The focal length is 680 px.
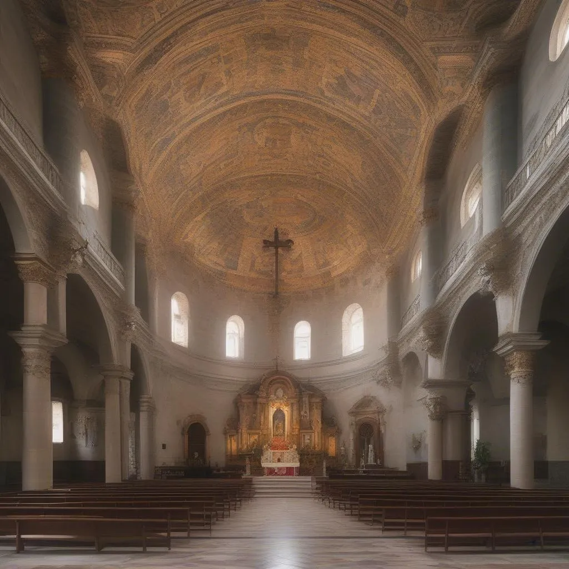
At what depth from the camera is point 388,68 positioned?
85.8ft

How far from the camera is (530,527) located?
453 inches

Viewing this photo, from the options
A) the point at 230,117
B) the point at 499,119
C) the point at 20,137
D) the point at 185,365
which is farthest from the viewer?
the point at 185,365

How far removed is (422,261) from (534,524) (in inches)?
717

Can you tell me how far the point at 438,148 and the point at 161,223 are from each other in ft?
49.8

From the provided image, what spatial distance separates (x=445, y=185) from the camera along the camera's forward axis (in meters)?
28.5

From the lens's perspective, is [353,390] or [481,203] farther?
[353,390]

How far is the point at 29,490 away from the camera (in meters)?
16.9

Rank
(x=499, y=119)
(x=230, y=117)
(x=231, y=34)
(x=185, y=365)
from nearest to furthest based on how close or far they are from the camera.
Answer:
(x=499, y=119), (x=231, y=34), (x=230, y=117), (x=185, y=365)

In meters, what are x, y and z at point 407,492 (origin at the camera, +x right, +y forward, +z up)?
(2.95, 16.42, -5.01)

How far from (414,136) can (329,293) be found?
683 inches

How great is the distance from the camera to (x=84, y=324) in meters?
26.6

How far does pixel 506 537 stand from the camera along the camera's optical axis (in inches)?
470

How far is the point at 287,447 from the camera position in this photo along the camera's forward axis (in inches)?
1586

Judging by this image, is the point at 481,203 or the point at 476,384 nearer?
the point at 481,203

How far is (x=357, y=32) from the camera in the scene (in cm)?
2536

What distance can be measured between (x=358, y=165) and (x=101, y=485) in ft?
67.7

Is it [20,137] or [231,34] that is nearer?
[20,137]

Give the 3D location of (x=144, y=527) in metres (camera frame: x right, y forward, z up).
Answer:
(-2.35, 11.41, -4.07)

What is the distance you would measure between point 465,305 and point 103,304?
12748mm

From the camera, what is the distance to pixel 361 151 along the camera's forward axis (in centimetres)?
3328

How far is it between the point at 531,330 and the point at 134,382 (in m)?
20.7

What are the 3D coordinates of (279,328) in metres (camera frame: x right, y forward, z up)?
(-0.35, 45.66, -2.92)
